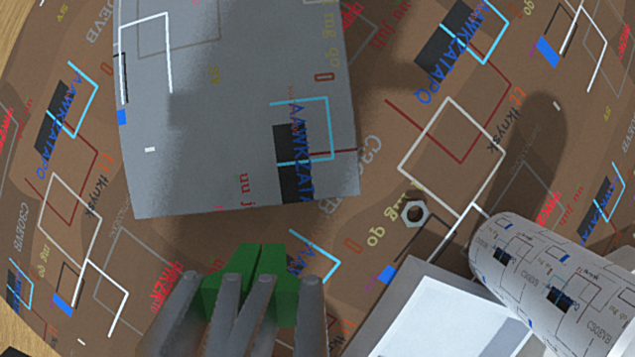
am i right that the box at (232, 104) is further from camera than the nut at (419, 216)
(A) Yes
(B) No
B
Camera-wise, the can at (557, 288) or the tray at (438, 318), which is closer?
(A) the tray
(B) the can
B
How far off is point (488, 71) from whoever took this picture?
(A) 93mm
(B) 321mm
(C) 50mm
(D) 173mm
D
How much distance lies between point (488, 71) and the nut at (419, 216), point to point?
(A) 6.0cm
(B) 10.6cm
B
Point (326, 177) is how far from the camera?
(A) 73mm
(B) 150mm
B
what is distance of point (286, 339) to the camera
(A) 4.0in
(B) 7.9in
B
